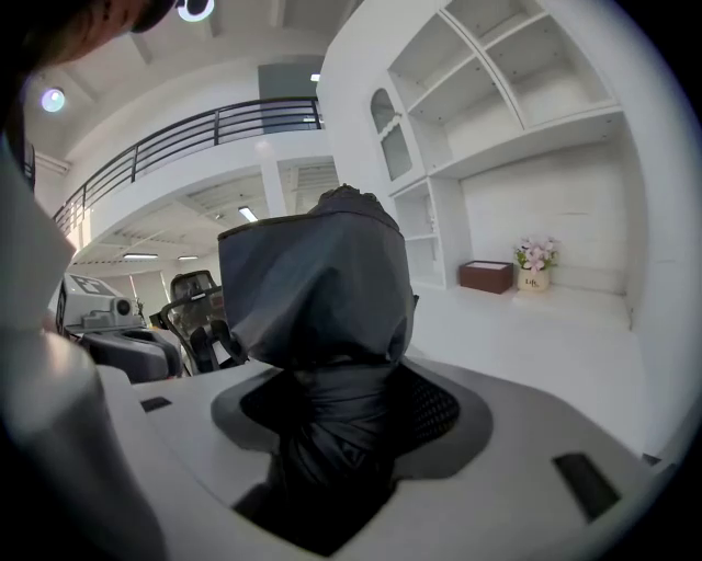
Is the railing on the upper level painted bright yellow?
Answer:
No, the railing is black.
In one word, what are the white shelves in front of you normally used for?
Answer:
Storage
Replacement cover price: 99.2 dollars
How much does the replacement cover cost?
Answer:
99.2 dollars
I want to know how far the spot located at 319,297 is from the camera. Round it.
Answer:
The spot located at 319,297 sits 8 cm from the camera.
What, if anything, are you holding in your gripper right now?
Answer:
I can't see myself holding anything.
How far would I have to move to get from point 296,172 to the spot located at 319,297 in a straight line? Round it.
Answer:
As the crow flies, point 296,172 to the spot located at 319,297 is 327 cm.
